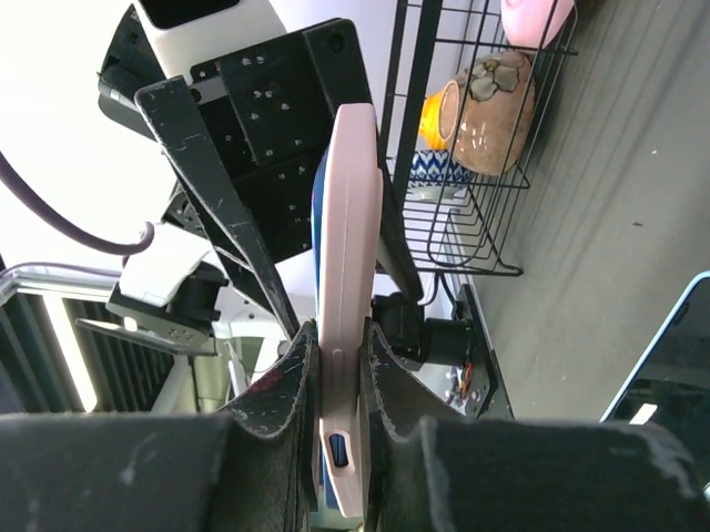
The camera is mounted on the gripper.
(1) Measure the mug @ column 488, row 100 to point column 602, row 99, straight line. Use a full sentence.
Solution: The real-world distance between the mug @ column 488, row 100 and point column 602, row 99 is approximately 10.8 centimetres.
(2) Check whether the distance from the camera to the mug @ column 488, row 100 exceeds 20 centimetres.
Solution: yep
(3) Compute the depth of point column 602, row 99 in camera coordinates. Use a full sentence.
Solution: The picture puts point column 602, row 99 at a depth of 34.0 centimetres.
